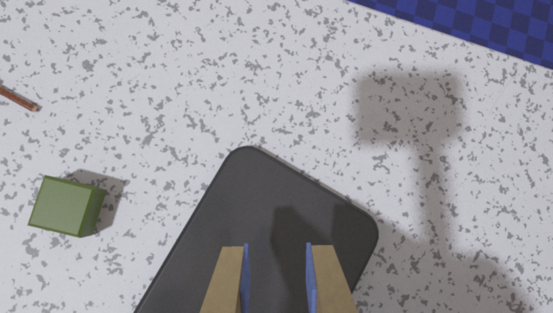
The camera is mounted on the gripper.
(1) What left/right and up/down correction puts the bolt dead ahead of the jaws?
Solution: 106 mm to the left / 31 mm up.
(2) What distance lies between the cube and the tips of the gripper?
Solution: 85 mm.
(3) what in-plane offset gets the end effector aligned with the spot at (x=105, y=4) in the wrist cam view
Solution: 76 mm to the left / 65 mm up.
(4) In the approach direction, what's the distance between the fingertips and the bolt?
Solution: 65 mm.
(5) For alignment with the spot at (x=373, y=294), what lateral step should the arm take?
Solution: 44 mm to the right.
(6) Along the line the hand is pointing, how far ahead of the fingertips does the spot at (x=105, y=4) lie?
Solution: 96 mm.
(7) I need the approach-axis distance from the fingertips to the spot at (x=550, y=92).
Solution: 108 mm.
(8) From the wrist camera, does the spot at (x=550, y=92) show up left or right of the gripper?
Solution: Right.
